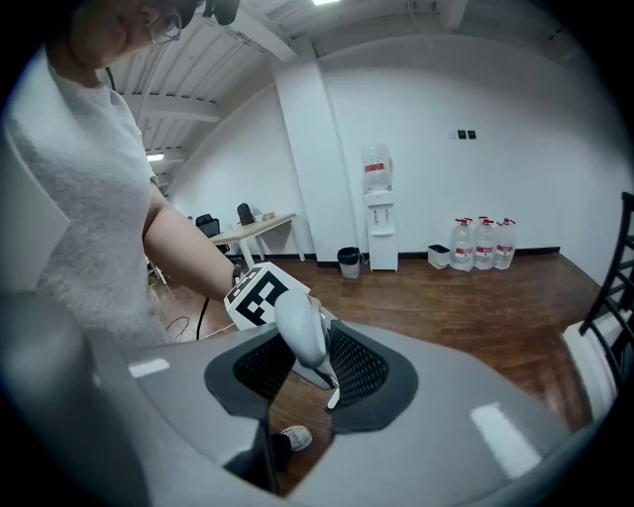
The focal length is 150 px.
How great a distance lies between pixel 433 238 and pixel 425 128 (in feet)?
3.916

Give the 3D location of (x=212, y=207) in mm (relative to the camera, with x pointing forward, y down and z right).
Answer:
(2647, -779, -1999)

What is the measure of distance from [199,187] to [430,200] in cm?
390.5

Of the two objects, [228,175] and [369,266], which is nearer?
[369,266]

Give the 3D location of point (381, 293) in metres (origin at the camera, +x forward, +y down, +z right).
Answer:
(1.263, 0.428, 0.626)

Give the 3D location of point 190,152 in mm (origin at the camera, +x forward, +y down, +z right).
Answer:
(2381, -2025, -2611)

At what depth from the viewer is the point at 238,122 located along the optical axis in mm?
1780

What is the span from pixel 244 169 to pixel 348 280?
2.170 metres

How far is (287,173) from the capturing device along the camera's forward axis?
6.127ft

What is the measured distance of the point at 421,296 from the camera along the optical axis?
3.553 ft

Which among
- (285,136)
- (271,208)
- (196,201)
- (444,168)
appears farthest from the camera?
(196,201)

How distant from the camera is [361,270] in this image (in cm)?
169.7

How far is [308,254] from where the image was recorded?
224.1 cm

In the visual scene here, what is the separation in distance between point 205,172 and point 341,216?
2.734m

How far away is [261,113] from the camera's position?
1623 millimetres

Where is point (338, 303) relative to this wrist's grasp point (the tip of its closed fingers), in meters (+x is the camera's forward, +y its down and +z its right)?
(1.173, 0.454, 0.234)

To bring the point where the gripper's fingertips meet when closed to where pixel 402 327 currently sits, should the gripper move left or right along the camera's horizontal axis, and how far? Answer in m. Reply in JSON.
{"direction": "right", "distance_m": 0.633}

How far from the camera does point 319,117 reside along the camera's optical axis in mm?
1282

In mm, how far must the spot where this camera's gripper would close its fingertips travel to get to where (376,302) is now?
1280

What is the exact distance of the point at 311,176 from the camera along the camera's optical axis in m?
1.574

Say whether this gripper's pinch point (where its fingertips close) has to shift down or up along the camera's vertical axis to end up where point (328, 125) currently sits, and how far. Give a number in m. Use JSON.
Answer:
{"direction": "up", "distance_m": 1.291}

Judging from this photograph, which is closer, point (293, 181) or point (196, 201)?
point (293, 181)

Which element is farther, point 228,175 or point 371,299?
point 228,175

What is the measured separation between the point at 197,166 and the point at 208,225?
133.7cm

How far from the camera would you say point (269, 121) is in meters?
1.634

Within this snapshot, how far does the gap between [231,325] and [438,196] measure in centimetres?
244.8

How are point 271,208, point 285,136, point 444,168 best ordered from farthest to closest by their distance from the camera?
1. point 271,208
2. point 285,136
3. point 444,168
